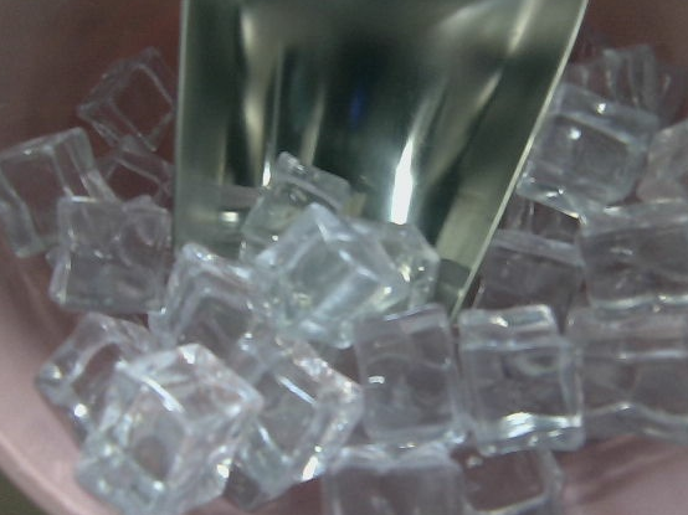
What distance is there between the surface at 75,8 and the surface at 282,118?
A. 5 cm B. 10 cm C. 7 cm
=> C
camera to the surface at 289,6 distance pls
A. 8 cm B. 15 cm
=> B
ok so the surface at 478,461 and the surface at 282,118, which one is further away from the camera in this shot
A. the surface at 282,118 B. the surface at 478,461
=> A
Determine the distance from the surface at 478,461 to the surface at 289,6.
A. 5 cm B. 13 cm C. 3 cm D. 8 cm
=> B
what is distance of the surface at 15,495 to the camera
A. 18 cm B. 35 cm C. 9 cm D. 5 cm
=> A
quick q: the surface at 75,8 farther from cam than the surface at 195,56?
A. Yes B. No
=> A
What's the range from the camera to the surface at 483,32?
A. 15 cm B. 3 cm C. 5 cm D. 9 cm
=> A
